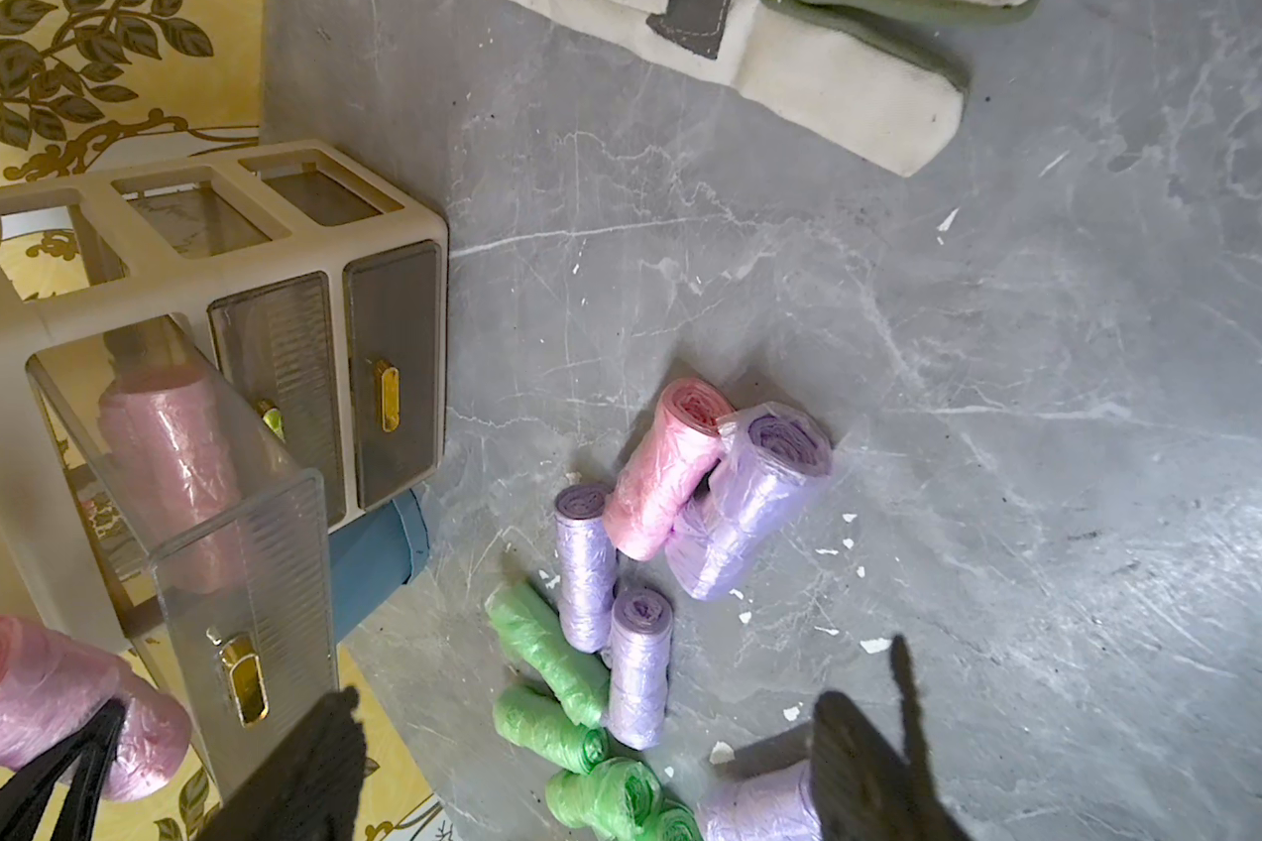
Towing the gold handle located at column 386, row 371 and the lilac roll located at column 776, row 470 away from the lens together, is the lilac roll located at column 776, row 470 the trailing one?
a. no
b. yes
b. yes
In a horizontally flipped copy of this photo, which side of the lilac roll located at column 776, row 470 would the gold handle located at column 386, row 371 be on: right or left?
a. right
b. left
a. right
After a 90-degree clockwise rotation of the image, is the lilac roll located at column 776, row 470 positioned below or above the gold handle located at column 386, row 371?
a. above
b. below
b. below
